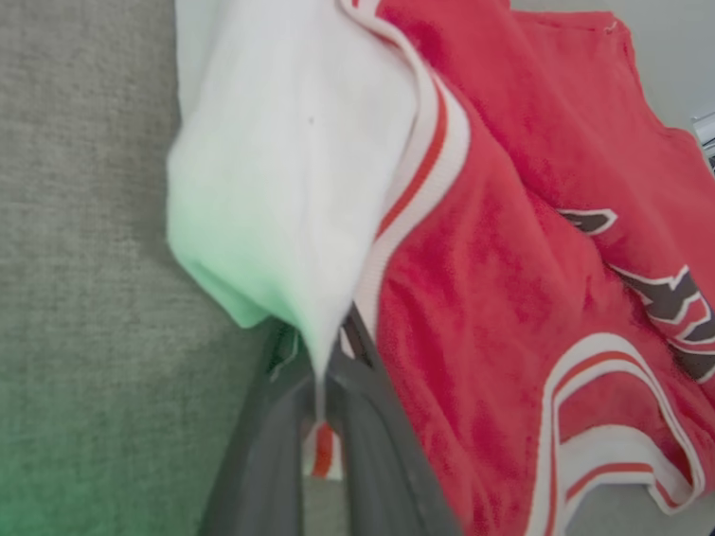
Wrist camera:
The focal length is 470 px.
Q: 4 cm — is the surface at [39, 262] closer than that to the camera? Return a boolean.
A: false
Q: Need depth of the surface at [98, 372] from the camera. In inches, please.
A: 3.5 in, roughly.
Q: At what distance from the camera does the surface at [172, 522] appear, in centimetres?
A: Approximately 9.2 cm.
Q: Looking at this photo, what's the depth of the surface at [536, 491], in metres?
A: The camera is 0.154 m from the surface at [536, 491].
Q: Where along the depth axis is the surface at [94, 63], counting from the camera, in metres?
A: It's 0.098 m away.
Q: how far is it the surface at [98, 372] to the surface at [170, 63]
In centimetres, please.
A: approx 7.4 cm
